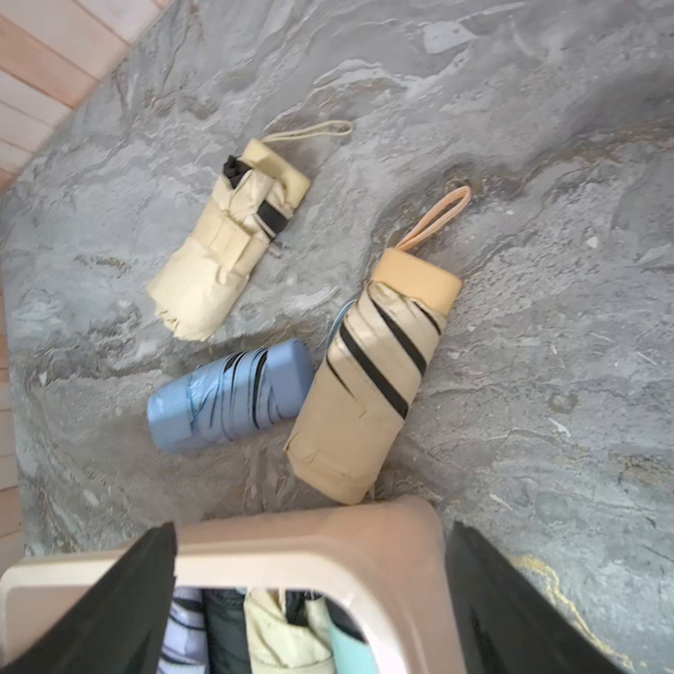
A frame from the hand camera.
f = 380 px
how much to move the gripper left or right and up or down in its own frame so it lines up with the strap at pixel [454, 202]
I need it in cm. You'd move 9.1 cm right and 4.8 cm up.
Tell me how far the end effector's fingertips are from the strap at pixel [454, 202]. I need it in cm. Something like 22.5 cm.
